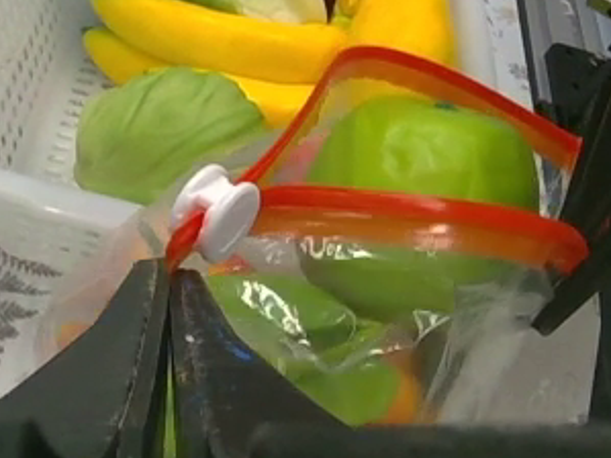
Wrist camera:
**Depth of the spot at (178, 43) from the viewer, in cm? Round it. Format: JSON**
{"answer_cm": 44}

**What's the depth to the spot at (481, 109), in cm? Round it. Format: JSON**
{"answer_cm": 26}

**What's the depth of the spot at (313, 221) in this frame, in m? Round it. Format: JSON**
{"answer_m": 0.15}

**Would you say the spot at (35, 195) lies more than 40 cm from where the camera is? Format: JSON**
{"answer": false}

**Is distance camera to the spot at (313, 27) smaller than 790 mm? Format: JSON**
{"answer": true}

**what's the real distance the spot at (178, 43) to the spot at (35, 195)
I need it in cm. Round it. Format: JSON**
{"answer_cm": 17}

